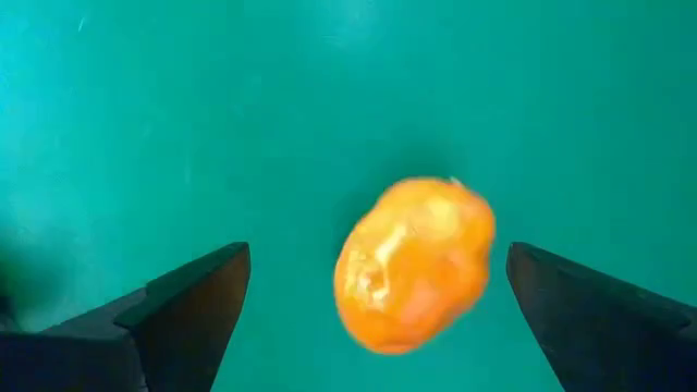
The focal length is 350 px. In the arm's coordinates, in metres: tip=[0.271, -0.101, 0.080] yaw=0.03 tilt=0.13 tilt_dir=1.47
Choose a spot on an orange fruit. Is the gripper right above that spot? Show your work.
Orange fruit: at (414, 264)
Spot straight below the gripper: (366, 195)
Gap right in the image ≈ 0.019 m
Gap up in the image ≈ -0.022 m
Image right, in the arm's axes = (cos(yaw), sin(yaw)) = (cos(0.03), sin(0.03)) = (1.000, 0.030)
Image up, in the arm's axes = (-sin(yaw), cos(yaw)) = (-0.030, 1.000)
Move = gap right * image right + gap up * image up = 0.019 * (1.000, 0.030) + (-0.022) * (-0.030, 1.000) = (0.020, -0.021) m
New position = tip + move = (0.271, -0.101) + (0.020, -0.021) = (0.291, -0.122) m
Length of the move = sqrt(0.020^2 + (-0.021)^2) = 0.029 m
Lined up (within 0.02 m)? 0.029 >= 0.02, so no
